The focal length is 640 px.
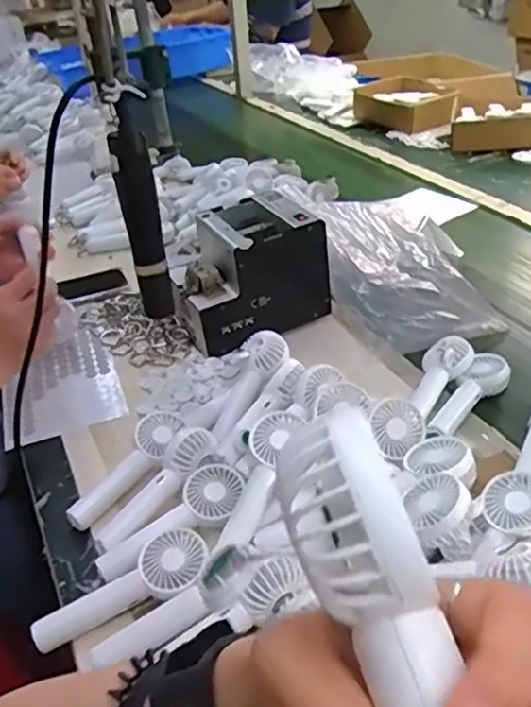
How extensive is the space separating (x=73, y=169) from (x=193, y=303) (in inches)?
31.60

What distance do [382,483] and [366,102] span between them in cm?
159.3

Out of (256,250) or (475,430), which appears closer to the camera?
(475,430)

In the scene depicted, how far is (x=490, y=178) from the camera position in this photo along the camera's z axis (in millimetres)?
1265

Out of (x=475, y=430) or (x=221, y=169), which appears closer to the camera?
(x=475, y=430)

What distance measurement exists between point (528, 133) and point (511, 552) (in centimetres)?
114.6

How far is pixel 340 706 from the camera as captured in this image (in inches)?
6.35

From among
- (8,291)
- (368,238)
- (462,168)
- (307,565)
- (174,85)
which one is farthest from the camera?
(174,85)

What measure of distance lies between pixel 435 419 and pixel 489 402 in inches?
3.35

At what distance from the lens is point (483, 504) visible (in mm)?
517

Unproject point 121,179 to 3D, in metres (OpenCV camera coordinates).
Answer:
(-0.140, -0.170, 0.624)

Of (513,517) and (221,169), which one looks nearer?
(513,517)

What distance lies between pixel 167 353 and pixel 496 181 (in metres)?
0.778

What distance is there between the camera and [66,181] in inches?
56.46

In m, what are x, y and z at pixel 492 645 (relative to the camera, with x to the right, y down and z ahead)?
(0.053, 0.068, 0.152)

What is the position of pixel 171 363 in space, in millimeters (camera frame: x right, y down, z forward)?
(-118, 12, 812)

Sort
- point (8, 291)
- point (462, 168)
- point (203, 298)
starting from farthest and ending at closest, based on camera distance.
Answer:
point (462, 168)
point (203, 298)
point (8, 291)

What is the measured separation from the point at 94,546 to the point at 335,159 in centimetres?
111.2

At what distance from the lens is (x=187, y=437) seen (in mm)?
619

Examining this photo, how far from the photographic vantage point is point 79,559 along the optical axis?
0.582 m

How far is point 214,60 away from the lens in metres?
2.223

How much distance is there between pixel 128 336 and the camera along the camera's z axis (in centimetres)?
87.0

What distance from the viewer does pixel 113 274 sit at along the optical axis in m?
1.039
